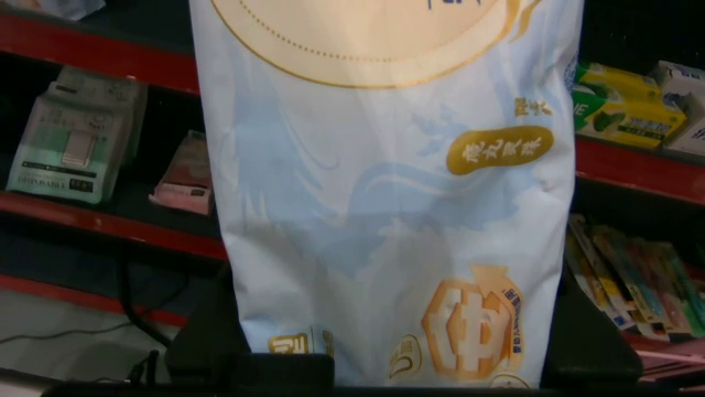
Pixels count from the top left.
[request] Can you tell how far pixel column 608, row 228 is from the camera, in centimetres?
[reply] 78
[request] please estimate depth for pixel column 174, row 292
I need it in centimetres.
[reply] 101
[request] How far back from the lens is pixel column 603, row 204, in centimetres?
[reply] 78
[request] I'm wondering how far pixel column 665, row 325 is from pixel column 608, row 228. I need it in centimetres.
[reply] 21
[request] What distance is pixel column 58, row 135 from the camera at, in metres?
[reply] 0.71
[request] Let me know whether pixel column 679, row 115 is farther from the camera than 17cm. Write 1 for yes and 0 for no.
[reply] 1
